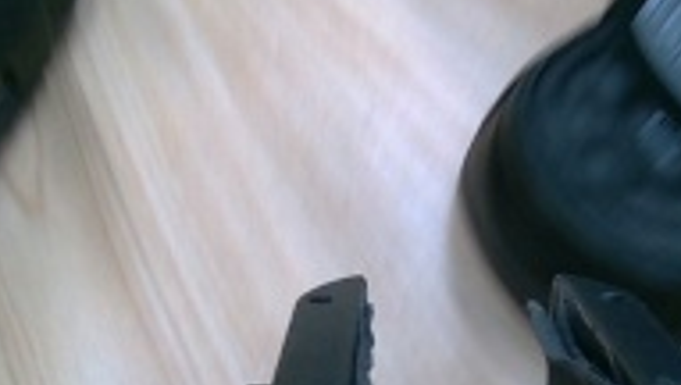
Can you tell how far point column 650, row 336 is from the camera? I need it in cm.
approx. 8.0cm
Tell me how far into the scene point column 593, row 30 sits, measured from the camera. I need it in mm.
approx. 153mm
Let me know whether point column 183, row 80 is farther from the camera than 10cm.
yes
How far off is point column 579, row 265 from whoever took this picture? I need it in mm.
approx. 131mm
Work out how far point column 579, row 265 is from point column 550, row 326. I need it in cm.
approx. 3.3cm
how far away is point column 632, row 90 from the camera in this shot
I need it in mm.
approx. 143mm
